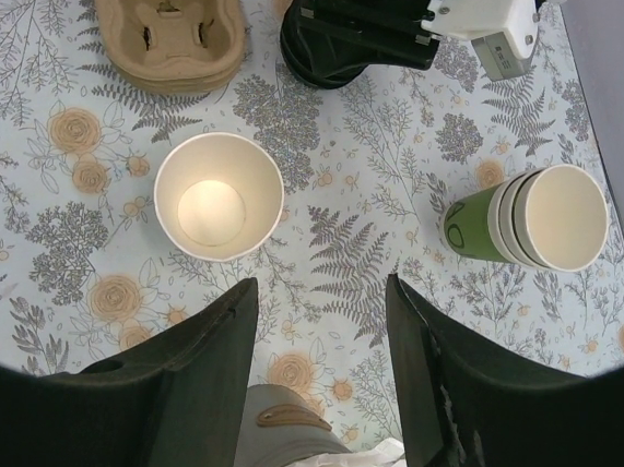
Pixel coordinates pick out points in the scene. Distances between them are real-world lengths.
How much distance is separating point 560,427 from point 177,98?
409 millimetres

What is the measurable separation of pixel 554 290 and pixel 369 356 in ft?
0.834

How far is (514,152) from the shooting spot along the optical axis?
506 millimetres

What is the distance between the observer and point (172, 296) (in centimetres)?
38.4

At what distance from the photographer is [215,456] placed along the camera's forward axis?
0.310 feet

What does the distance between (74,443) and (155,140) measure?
375 mm

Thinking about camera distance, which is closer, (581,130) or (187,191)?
(187,191)

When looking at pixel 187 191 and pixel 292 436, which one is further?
pixel 187 191

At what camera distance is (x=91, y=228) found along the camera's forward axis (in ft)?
1.211

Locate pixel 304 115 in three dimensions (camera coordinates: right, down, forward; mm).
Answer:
(-7, -119, 432)

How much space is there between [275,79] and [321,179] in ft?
0.358

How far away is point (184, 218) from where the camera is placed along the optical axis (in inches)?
15.26

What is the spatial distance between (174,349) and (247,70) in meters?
0.381

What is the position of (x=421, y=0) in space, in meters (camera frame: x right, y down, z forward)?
(0.070, -0.150, 0.272)

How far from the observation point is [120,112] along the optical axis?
0.382 meters

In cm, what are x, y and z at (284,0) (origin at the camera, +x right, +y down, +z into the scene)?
(-2.8, -23.7, 43.3)

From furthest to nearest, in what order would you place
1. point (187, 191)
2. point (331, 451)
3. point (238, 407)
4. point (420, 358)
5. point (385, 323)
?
point (385, 323)
point (187, 191)
point (331, 451)
point (238, 407)
point (420, 358)

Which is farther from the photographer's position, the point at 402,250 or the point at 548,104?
the point at 548,104

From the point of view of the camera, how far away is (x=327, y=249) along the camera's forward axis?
1.408 ft

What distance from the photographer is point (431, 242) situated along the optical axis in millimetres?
465

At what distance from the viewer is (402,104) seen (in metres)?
0.465

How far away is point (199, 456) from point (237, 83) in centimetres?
38.4

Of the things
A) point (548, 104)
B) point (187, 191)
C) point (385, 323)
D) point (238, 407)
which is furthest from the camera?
point (548, 104)
